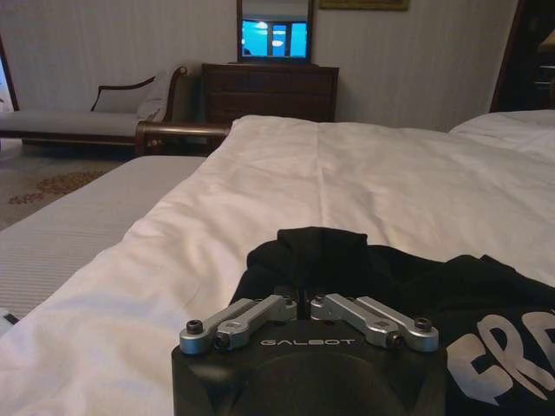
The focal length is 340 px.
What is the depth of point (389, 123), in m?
3.316
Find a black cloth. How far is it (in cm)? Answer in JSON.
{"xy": [492, 314], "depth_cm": 23.3}
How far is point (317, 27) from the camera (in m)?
3.056
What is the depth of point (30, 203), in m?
2.105
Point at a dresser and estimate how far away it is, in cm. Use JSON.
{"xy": [299, 91], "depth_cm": 282.7}
